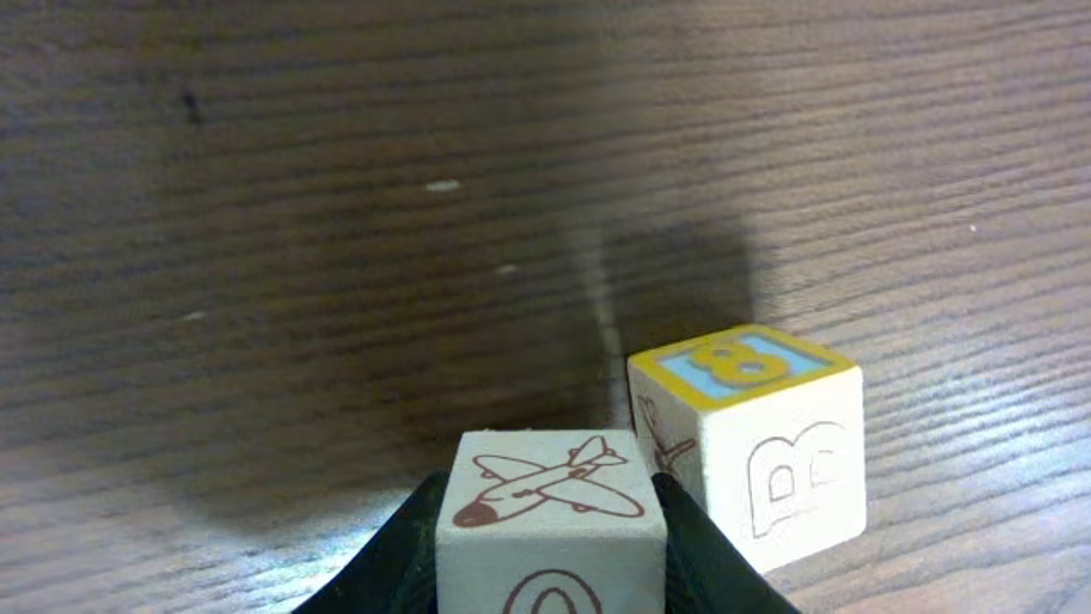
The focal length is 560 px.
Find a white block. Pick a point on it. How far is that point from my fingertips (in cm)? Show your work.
Where the fingertips would meet: at (544, 504), depth ≈ 9.5 cm
White block: at (551, 527), depth ≈ 7.1 cm
Ahead = object depth - fingertip depth = 7.1 - 9.5 = -2.4 cm
Right of the fingertips ≈ 0.1 cm
Down from the fingertips ≈ -0.5 cm
Distance = √(ahead² + right² + down²) = √((-2.4)² + 0.1² + (-0.5)²) = 2.5 cm
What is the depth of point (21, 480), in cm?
8.6
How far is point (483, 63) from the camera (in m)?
0.091
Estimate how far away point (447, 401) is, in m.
0.101
